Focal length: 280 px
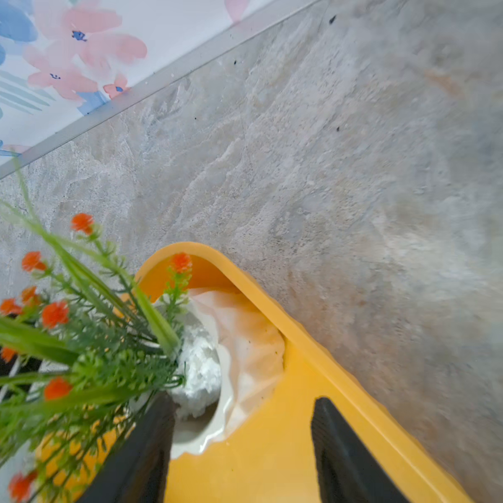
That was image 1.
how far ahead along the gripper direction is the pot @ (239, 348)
5.0 cm

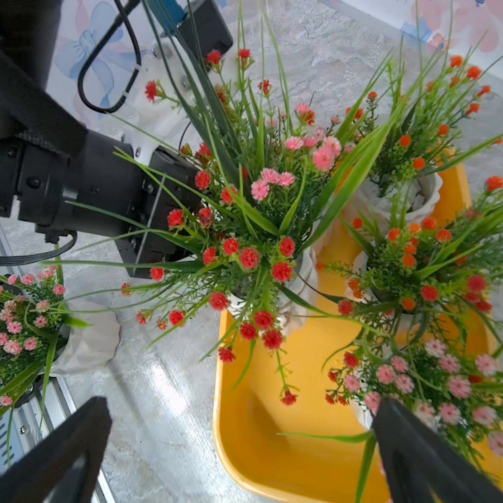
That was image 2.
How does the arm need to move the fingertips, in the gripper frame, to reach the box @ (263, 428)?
1.9 cm right, 23.2 cm down, 14.7 cm forward

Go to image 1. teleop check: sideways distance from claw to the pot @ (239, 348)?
0.4 cm left

